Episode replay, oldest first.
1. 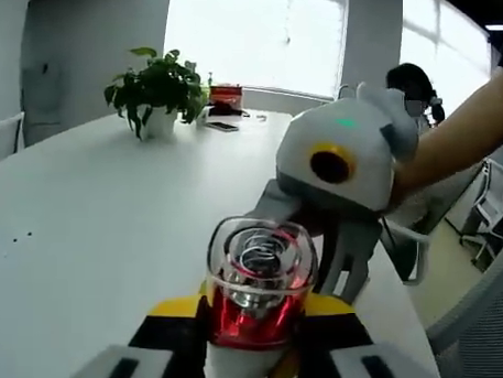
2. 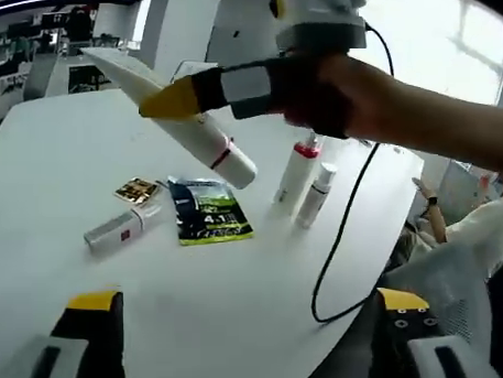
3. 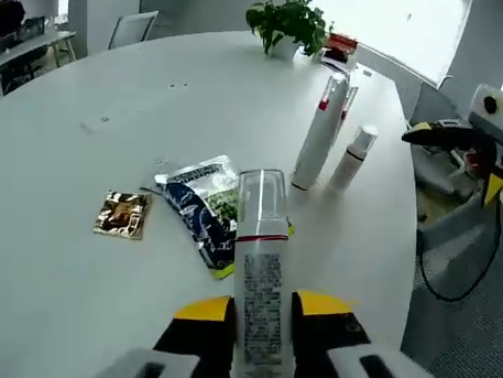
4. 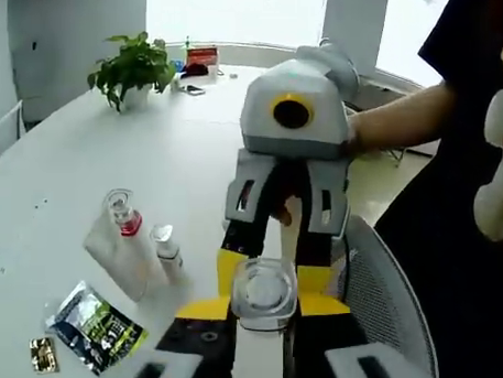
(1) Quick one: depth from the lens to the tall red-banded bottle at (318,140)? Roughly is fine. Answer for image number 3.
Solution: Roughly 25 centimetres.
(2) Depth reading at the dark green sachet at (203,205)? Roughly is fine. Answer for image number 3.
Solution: Roughly 28 centimetres.
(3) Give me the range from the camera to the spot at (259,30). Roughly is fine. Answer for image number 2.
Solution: Roughly 278 centimetres.
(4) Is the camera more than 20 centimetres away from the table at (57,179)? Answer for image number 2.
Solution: Yes.
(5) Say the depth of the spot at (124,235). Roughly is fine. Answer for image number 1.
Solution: Roughly 31 centimetres.
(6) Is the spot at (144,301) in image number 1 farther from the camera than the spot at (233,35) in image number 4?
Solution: No.
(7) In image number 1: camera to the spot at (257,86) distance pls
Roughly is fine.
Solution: Roughly 215 centimetres.
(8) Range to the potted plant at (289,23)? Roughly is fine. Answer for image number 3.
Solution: Roughly 75 centimetres.
